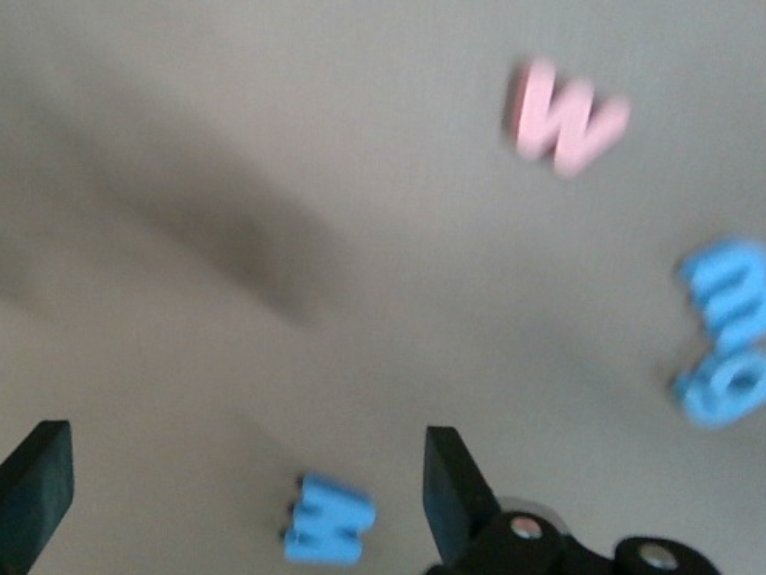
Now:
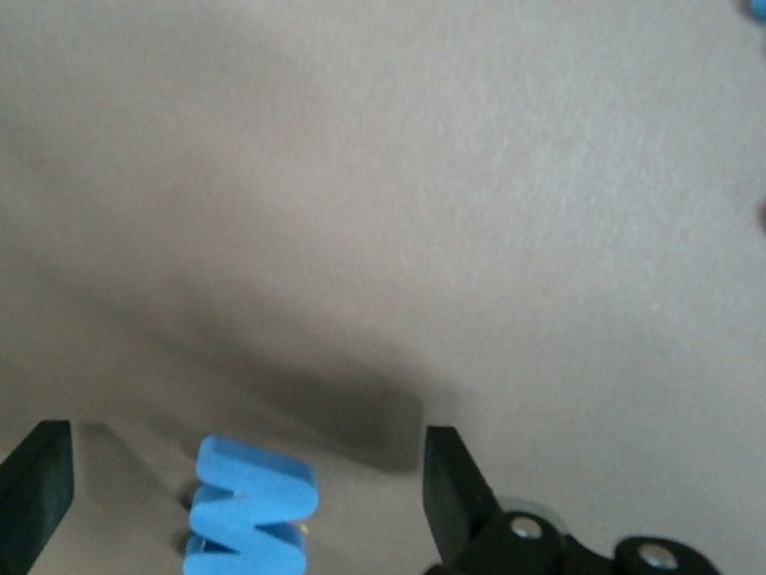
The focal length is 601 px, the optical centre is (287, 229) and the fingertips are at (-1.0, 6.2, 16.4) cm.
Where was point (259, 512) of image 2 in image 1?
[338, 523]
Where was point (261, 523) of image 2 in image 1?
[338, 530]
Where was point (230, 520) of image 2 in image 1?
[319, 527]
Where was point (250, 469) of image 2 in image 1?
[334, 497]
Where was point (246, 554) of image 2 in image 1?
[326, 547]
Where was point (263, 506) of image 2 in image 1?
[340, 520]
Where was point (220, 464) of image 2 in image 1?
[317, 495]
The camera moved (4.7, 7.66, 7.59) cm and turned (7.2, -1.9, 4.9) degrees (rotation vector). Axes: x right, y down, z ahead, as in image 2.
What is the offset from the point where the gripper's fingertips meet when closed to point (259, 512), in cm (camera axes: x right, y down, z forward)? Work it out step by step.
Match in image 1: (338, 523)
Lens distortion: small
With the camera's turn undone = (338, 523) rotated by (-7.2, 1.9, -4.9) degrees = (393, 618)
Shift in x = 393 - 259 = 134 px
Pixels from centre = 393 - 287 = 106 px
Depth = (focal length * move right - pixels from centre * move ahead) / shift = (601 * 4.7 - 106 * 7.59) / 134 = (2824.7 - 804.54) / 134 = 2020.16 / 134 = 15.1 cm
Right of the camera = (x - centre x) * depth / focal length = (259 - 287) * 15.1 / 601 = -0.7 cm
Down from the camera = (y - centre y) * depth / focal length = (512 - 229) * 15.1 / 601 = 7.1 cm
From the fingertips = (right, down, depth) - fingertips = (-0.7, 7.1, 15.1) - (-1.0, 6.2, 16.4) = (0.3, 0.9, -1.3) cm
Between the fingers? yes
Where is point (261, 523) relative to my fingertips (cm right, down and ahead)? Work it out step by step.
Match in image 1: (338, 530)
Lens distortion: small
With the camera's turn undone = (338, 530) rotated by (-7.2, 1.9, -4.9) degrees = (394, 626)
Shift in x = 394 - 261 = 133 px
Pixels from centre = 394 - 287 = 107 px
Depth = (focal length * move right - pixels from centre * move ahead) / shift = (601 * 4.7 - 107 * 7.59) / 133 = (2824.7 - 812.13) / 133 = 2012.57 / 133 = 15.1 cm
Right of the camera = (x - centre x) * depth / focal length = (261 - 287) * 15.1 / 601 = -0.7 cm
Down from the camera = (y - centre y) * depth / focal length = (523 - 229) * 15.1 / 601 = 7.4 cm
From the fingertips = (right, down, depth) - fingertips = (-0.7, 7.4, 15.1) - (-1.0, 6.2, 16.4) = (0.3, 1.2, -1.3) cm
Between the fingers? maybe
